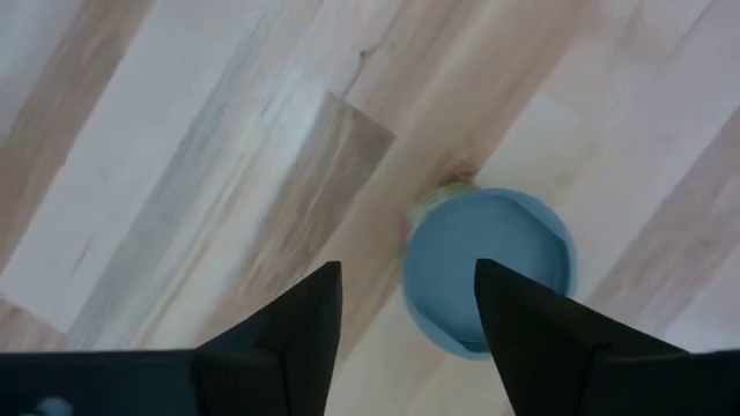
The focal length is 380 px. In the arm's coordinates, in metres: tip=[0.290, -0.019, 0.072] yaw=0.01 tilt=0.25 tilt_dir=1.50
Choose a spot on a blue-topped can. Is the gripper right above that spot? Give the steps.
Blue-topped can: pixel (458, 252)
Going straight down, the gripper lands at: (400, 257)
Error right in the picture ≈ 0.023 m
Error up in the picture ≈ 0.001 m
Picture right, in the arm's axes = (cos(yaw), sin(yaw)) = (cos(0.01), sin(0.01)) = (1.000, 0.010)
Picture up, in the arm's axes = (-sin(yaw), cos(yaw)) = (-0.010, 1.000)
Move = error right · picture right + error up · picture up = 0.023 · (1.000, 0.010) + 0.001 · (-0.010, 1.000) = (0.023, 0.001) m
New position = tip + move = (0.290, -0.019) + (0.023, 0.001) = (0.313, -0.018) m
Length of the move = √(0.023² + 0.001²) = 0.023 m
Lined up (within 0.02 m)? 0.023 ≥ 0.02, so no
